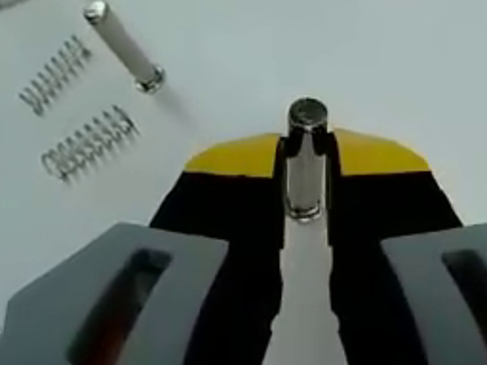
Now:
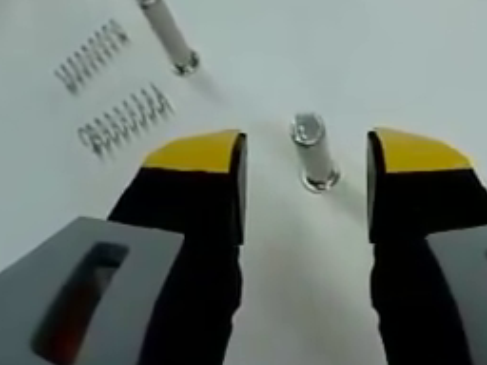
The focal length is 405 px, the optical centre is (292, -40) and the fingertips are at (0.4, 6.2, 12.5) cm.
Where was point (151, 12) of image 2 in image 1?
[101, 29]
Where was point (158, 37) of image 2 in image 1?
[116, 54]
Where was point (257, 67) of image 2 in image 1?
[227, 79]
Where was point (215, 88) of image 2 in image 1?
[183, 104]
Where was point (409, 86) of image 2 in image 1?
[394, 88]
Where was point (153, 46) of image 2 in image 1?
[114, 63]
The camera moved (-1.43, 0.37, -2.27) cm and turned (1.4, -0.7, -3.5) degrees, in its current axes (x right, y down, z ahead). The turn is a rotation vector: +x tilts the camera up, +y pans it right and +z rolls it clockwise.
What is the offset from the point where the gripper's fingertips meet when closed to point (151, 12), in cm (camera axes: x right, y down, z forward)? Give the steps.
Same point in image 1: (101, 29)
Lens distortion: too large to triangulate
Estimated depth ≈ 17.7 cm
Right of the camera ≈ -6.5 cm
Down from the camera ≈ 2.4 cm
From the fingertips = (right, down, depth) − fingertips = (-6.5, 2.4, 17.7) − (0.4, 6.2, 12.5) = (-6.9, -3.8, 5.2) cm
If I closed now, would that point be between the fingertips? no
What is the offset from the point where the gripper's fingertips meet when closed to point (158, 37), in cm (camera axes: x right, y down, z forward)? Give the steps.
Same point in image 1: (116, 54)
Lens distortion: too large to triangulate
Estimated depth ≈ 19.0 cm
Right of the camera ≈ -6.6 cm
Down from the camera ≈ 3.8 cm
From the fingertips = (right, down, depth) − fingertips = (-6.6, 3.8, 19.0) − (0.4, 6.2, 12.5) = (-7.0, -2.4, 6.5) cm
If I closed now, would that point be between the fingertips? no
